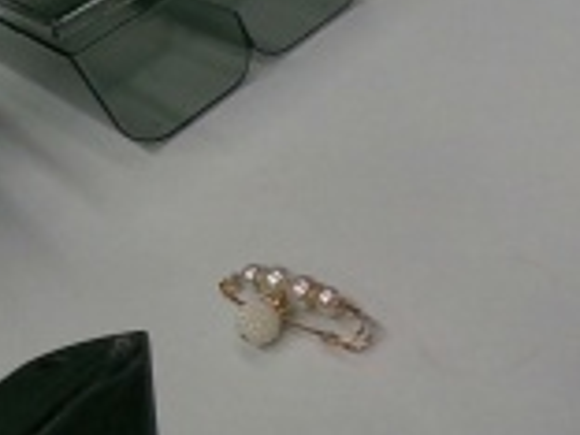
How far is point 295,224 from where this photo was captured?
0.257 meters

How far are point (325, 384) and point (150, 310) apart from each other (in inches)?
2.78

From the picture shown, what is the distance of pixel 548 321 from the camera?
0.192 m

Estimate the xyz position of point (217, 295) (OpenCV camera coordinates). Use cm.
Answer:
(-2.0, 2.3, 24.7)

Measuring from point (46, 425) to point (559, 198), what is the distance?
6.96 inches

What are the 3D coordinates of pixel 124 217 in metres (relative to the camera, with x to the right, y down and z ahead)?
(-0.054, 0.001, 0.296)

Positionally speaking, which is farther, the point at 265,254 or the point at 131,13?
the point at 131,13

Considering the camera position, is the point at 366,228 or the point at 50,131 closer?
the point at 366,228

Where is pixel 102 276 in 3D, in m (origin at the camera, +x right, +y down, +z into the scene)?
(-0.058, 0.020, 0.276)

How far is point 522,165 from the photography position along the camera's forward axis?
237 millimetres

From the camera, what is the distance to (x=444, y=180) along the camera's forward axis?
0.806ft

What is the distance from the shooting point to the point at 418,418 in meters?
0.187

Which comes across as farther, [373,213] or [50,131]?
[50,131]

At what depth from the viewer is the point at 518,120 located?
253 mm

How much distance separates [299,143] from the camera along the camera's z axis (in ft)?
0.946

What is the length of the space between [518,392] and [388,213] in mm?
79

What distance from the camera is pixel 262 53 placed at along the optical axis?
32.8 centimetres

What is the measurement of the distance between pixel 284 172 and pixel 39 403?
204 millimetres

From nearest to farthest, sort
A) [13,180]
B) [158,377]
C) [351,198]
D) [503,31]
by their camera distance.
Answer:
[158,377], [351,198], [503,31], [13,180]

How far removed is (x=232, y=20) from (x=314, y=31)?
0.042m

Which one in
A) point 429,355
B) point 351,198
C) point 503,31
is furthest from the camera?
point 503,31

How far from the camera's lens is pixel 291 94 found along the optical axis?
313 millimetres
